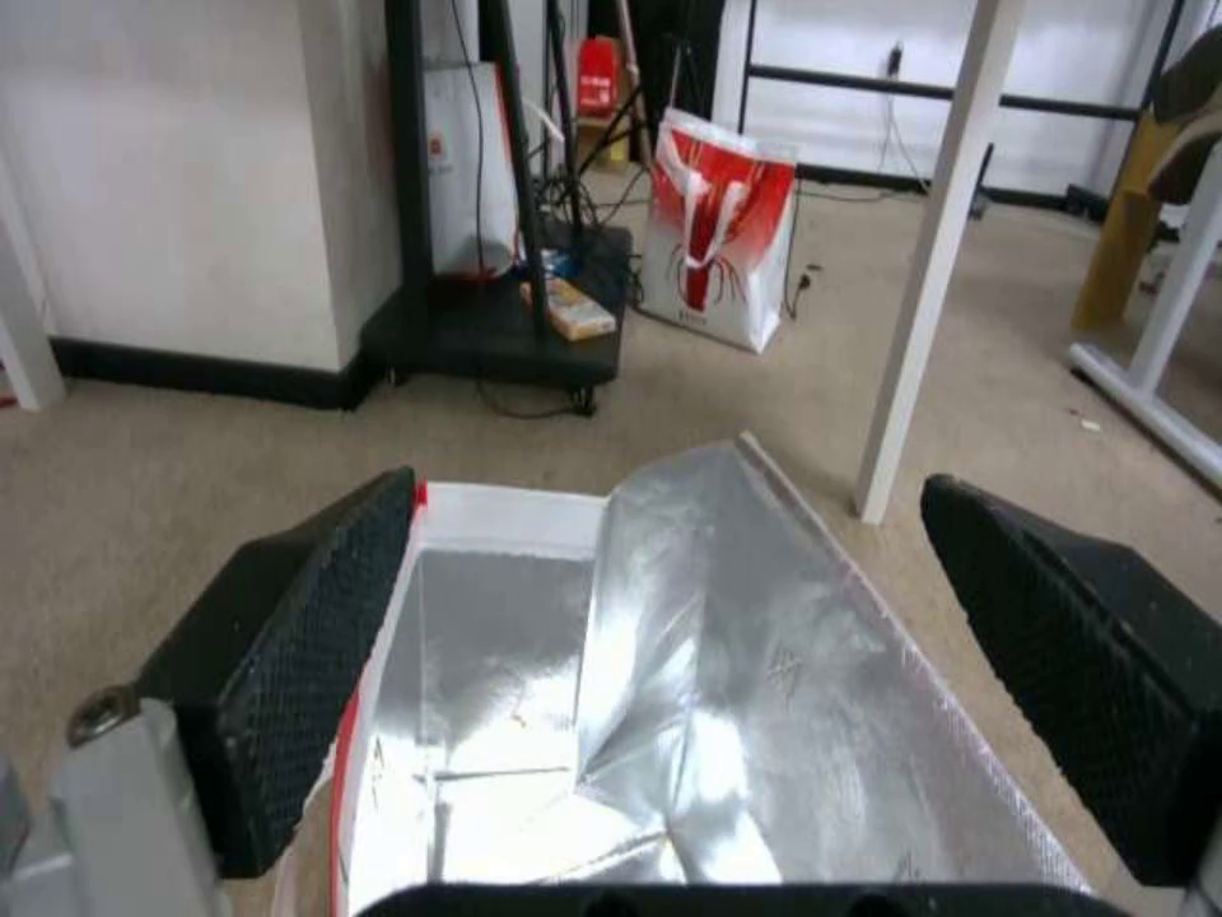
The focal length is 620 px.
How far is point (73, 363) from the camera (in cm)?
92.4
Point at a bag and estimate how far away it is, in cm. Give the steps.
Position in the image: (719, 231)
Endpoints: (648, 223), (789, 239)
Size in pixels = sqrt((789 - 648)^2 + (239 - 223)^2) = 142 px
Physical size: about 27.8 cm
Distance = focal length * physical size / size in pixels = 620 * 27.8 / 142 = 121.4 cm
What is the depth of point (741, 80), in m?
2.508
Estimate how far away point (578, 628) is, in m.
0.324
